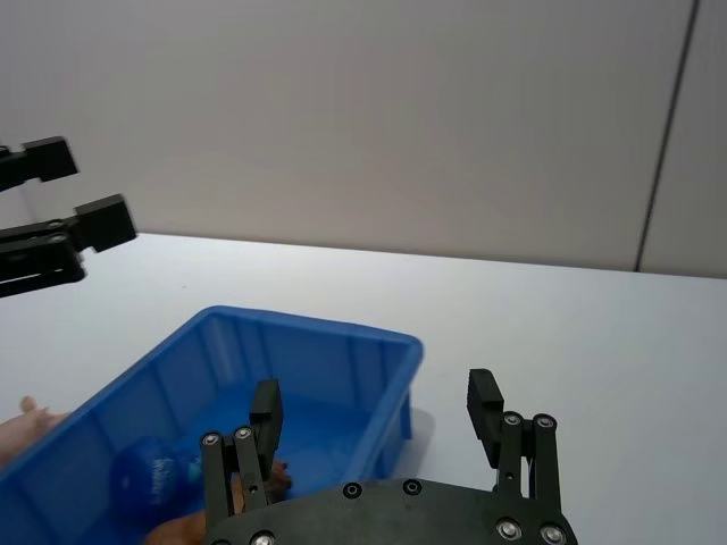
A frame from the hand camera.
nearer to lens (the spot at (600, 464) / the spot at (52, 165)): spot at (52, 165)
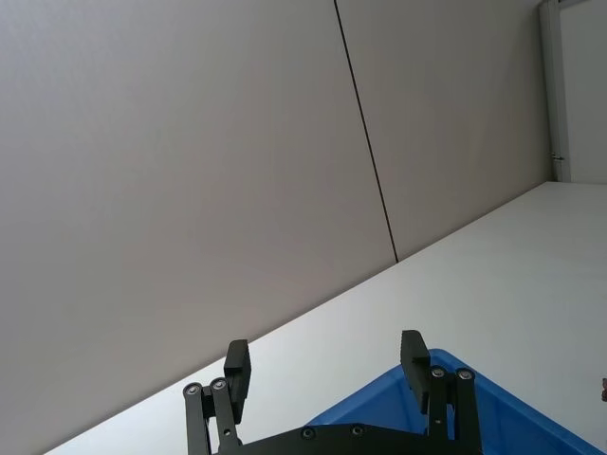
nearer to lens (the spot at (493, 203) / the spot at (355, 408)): spot at (355, 408)
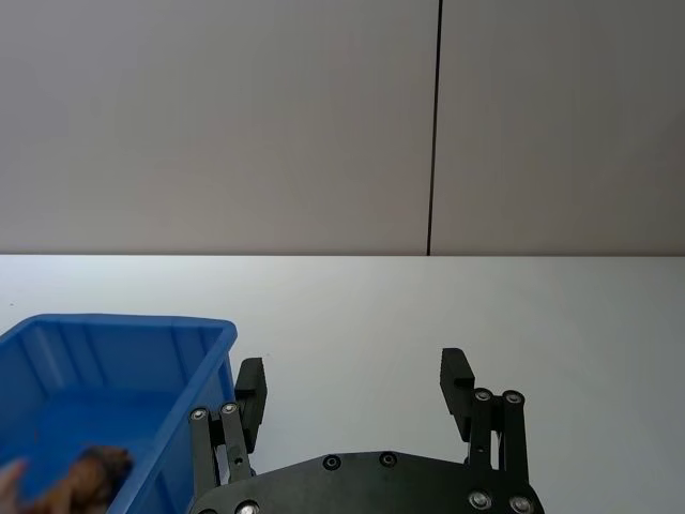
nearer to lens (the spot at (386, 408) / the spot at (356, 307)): spot at (386, 408)
